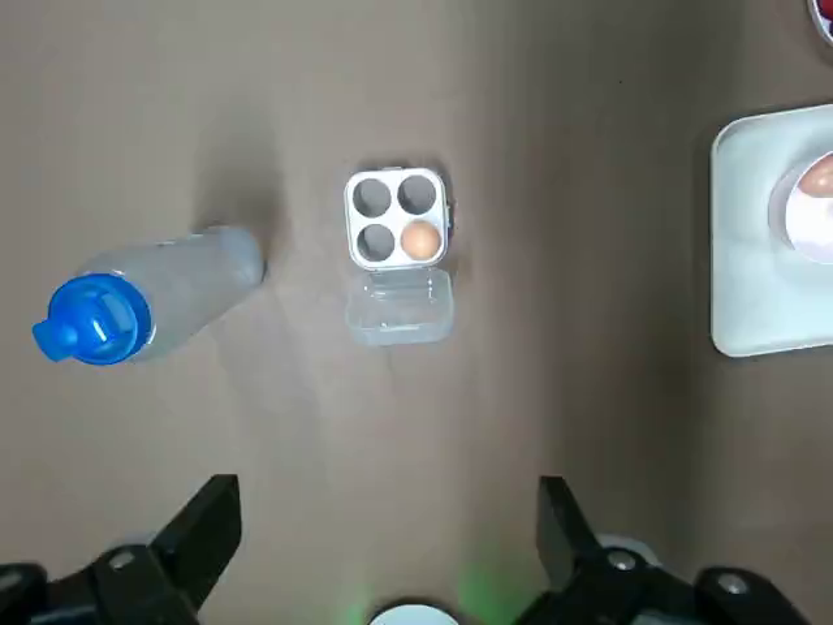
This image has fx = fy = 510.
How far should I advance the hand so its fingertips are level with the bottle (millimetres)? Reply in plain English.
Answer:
That'd be 194 mm.
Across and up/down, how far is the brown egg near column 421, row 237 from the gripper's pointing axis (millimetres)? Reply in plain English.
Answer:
Shift 4 mm to the right and 88 mm up.
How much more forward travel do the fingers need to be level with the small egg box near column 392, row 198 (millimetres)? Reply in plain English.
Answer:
383 mm ahead.
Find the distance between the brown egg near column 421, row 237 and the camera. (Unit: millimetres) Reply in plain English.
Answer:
It's roughly 510 mm from the lens.
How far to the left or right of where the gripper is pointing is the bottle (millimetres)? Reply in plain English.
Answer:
Something like 189 mm to the left.
